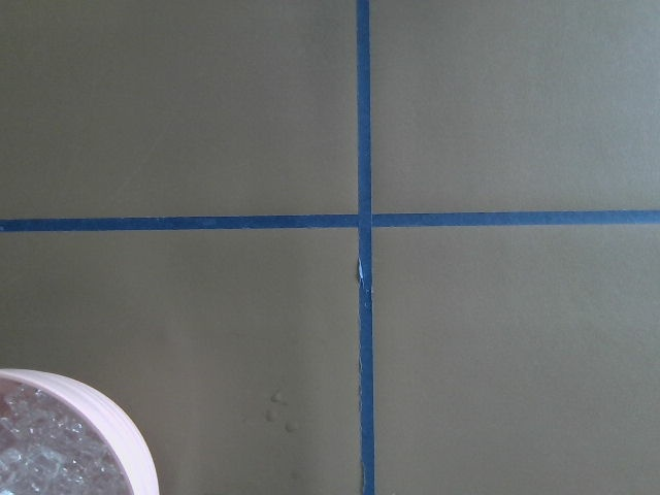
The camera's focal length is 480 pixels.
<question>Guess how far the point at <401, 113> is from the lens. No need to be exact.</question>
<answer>14 in</answer>
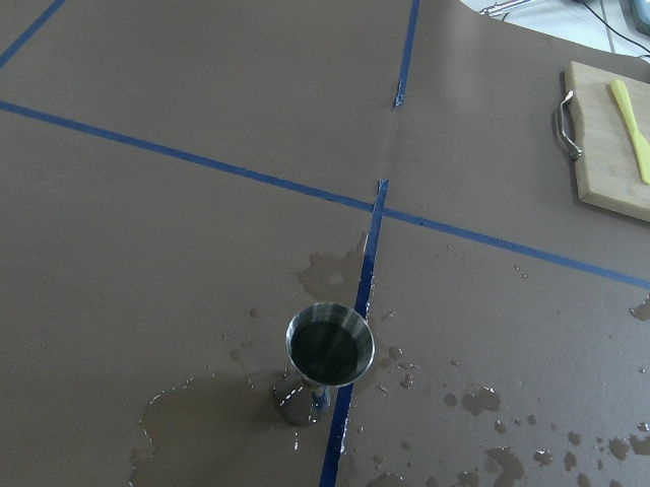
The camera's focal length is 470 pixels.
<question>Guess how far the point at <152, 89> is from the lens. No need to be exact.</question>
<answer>19 in</answer>
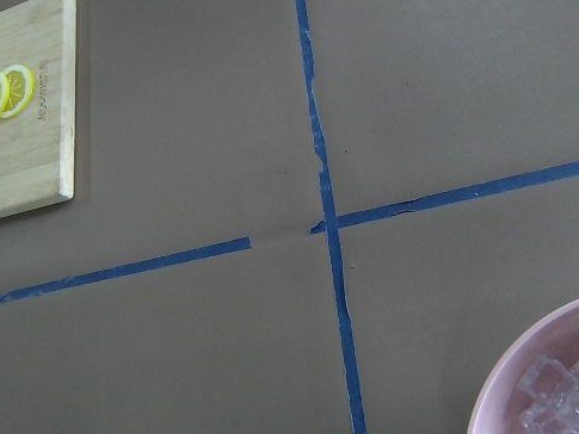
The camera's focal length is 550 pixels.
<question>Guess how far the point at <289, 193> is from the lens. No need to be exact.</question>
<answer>18 in</answer>
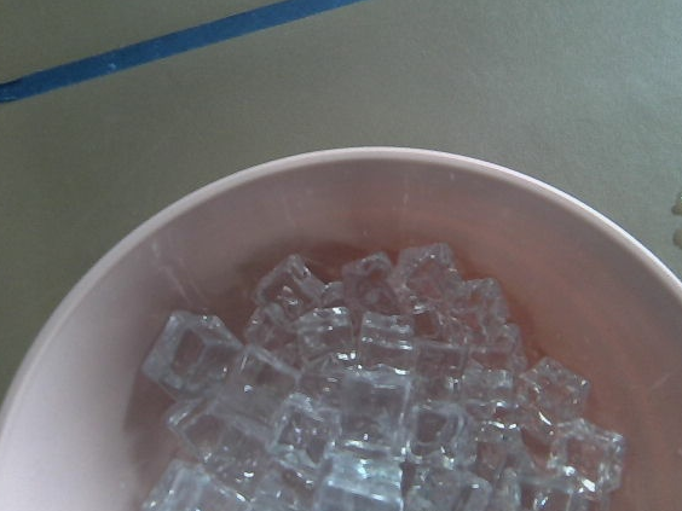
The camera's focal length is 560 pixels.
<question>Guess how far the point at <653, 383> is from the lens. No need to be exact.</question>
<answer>7 in</answer>
